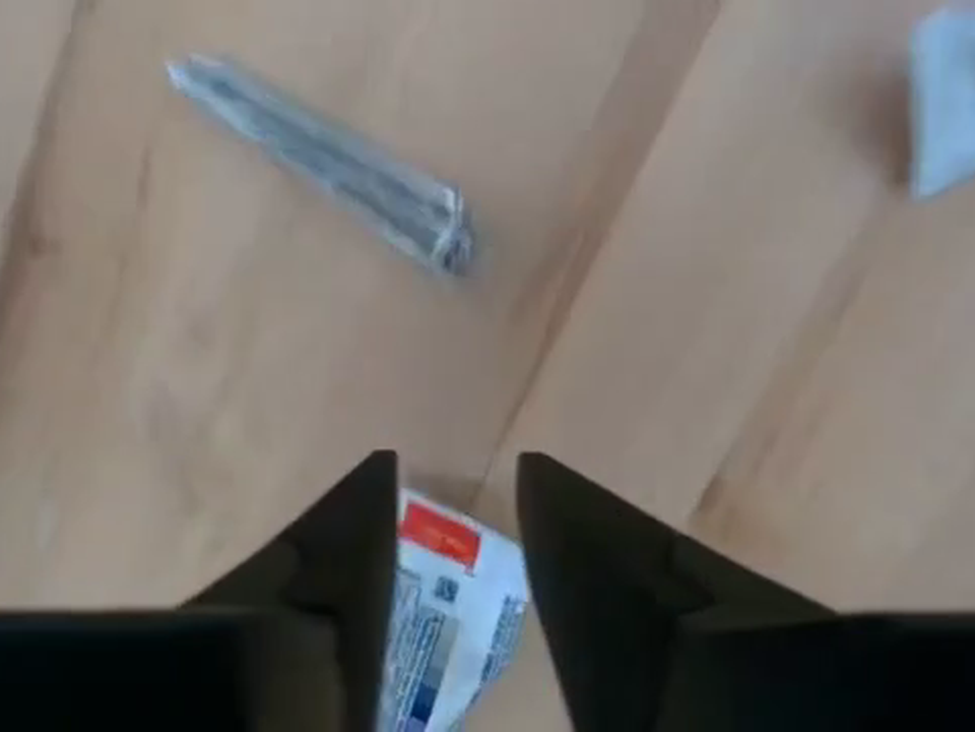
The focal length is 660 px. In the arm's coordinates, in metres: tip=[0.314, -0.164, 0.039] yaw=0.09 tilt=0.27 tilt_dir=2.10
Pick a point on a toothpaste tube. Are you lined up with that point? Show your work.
Toothpaste tube: pixel (441, 608)
Spot straight below the gripper: (468, 433)
Error right in the image ≈ -0.005 m
Error up in the image ≈ -0.037 m
Image right, in the arm's axes = (cos(yaw), sin(yaw)) = (cos(0.09), sin(0.09)) = (0.996, 0.090)
Image up, in the arm's axes = (-sin(yaw), cos(yaw)) = (-0.090, 0.996)
Move = error right × image right + error up × image up = -0.005 × (0.996, 0.090) + (-0.037) × (-0.090, 0.996) = (-0.002, -0.037) m
New position = tip + move = (0.314, -0.164) + (-0.002, -0.037) = (0.312, -0.201) m
Length of the move = √((-0.002)² + (-0.037)²) = 0.037 m
Lined up (within 0.02 m)? 0.037 ≥ 0.02, so no
